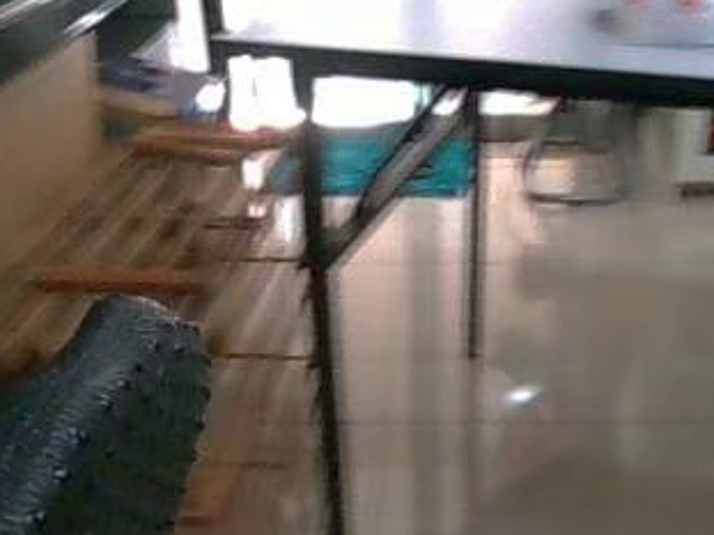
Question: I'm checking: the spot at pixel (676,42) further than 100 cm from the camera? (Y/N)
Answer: N.

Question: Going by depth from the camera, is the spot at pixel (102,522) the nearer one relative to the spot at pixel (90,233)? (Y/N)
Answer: Y.

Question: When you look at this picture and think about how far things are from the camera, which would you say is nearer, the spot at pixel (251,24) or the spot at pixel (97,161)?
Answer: The spot at pixel (251,24).

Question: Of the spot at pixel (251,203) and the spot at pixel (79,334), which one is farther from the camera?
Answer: The spot at pixel (251,203).

